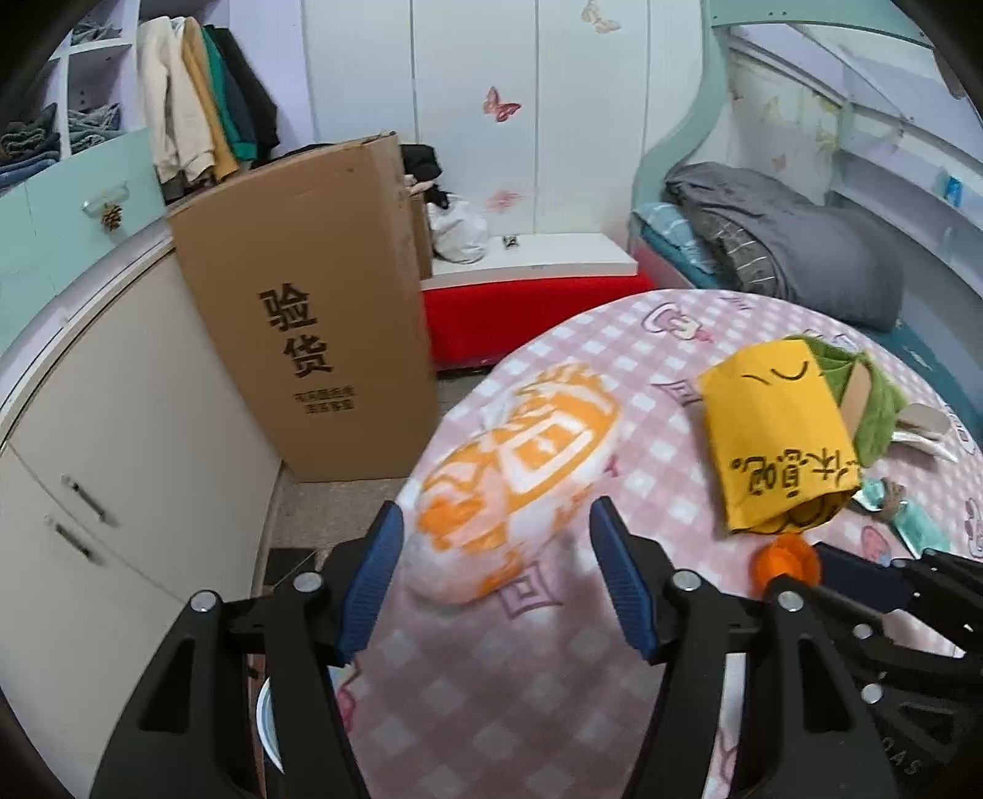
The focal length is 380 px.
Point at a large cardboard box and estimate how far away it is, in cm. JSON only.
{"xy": [313, 320], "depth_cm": 66.0}
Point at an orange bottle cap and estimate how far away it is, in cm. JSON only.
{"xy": [788, 560], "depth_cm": 11.5}
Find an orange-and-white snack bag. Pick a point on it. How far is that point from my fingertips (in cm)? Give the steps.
Where the fingertips would meet: at (494, 509), depth ~ 13.1 cm
Orange-and-white snack bag: at (516, 486), depth ~ 10.8 cm
Forward = object depth - fingertip depth = 10.8 - 13.1 = -2.3 cm
Right of the fingertips ~ 0.7 cm
Down from the fingertips ~ -1.3 cm
Straight-line distance = sqrt(forward**2 + right**2 + down**2) = sqrt((-2.3)**2 + 0.7**2 + (-1.3)**2) = 2.7 cm
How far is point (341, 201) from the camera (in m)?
0.51
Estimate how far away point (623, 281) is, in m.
1.07
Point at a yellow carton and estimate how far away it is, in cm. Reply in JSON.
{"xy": [777, 431], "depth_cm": 12.7}
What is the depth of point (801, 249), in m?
0.68
